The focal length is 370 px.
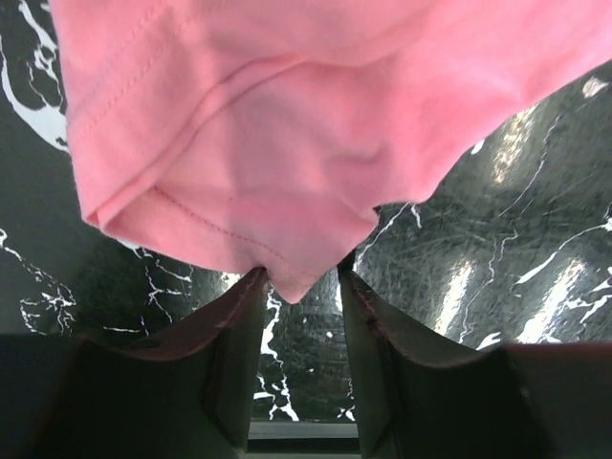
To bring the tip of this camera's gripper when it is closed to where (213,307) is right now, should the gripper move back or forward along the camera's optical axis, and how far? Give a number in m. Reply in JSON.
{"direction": "back", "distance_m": 0.047}

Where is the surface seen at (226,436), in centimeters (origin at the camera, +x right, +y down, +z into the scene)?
(-1.8, 4.6, 8.4)

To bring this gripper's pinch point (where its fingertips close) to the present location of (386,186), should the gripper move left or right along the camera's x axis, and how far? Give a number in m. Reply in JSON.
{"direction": "right", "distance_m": 0.026}

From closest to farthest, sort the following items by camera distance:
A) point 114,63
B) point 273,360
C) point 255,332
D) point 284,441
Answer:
point 114,63 < point 255,332 < point 273,360 < point 284,441

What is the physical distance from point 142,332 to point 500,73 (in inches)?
6.80

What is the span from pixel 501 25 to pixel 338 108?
4.6 cm

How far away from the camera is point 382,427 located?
0.072m

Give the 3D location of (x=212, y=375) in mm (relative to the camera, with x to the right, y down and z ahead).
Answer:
(-18, 27, 71)

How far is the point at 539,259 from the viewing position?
148mm

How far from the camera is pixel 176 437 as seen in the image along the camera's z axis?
0.060 meters

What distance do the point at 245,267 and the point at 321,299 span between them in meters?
0.039

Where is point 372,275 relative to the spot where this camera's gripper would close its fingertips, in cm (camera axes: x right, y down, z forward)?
(2.8, -0.2, 0.3)

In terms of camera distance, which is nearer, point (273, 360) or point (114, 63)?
point (114, 63)

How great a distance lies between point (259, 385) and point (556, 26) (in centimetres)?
19.2

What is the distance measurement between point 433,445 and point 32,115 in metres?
0.135

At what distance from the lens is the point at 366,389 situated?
91 mm

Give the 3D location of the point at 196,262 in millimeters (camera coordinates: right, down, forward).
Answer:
(-40, 11, 136)

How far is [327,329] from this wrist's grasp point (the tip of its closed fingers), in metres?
0.035

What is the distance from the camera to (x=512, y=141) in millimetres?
118

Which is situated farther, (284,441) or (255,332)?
(284,441)

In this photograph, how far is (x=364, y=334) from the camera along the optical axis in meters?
0.095

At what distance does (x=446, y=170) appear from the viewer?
0.112 metres

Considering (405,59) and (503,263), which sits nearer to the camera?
(405,59)

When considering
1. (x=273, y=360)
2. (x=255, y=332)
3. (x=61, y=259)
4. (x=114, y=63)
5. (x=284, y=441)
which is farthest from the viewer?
(x=284, y=441)

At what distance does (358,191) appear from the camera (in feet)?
0.389

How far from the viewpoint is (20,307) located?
0.529ft

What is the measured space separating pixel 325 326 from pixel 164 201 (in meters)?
0.091
